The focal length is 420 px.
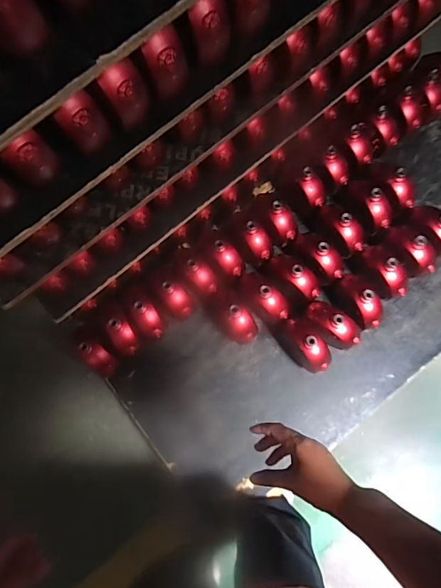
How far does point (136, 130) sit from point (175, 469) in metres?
0.80

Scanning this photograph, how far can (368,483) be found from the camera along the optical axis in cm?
109.6

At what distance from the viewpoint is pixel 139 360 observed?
106.8 cm

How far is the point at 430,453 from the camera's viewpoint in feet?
3.66

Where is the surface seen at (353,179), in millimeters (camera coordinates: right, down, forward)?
(333, -286, 1046)

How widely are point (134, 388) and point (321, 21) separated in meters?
0.88

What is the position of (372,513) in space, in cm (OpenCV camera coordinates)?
(15.6, 22.5, 42.8)

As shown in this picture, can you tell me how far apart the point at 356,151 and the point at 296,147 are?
5.76 inches

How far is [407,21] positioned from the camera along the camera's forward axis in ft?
2.99

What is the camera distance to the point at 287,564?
27.46 inches

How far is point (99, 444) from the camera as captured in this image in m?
1.17

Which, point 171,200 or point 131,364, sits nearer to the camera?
point 171,200

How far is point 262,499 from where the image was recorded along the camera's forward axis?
0.95 m

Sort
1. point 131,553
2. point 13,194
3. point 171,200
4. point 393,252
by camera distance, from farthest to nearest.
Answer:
point 131,553 > point 393,252 > point 171,200 > point 13,194

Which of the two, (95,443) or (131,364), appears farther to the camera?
(95,443)

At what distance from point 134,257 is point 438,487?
38.31 inches

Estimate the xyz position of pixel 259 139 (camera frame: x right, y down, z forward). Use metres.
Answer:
(0.084, -0.334, 0.902)

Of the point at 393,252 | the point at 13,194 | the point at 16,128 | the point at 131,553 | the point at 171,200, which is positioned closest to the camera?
the point at 16,128

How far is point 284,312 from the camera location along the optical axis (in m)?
0.96

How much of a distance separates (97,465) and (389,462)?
0.79 meters

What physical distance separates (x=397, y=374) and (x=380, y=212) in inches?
15.52

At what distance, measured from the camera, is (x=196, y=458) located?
1031mm

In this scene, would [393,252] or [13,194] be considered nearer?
[13,194]
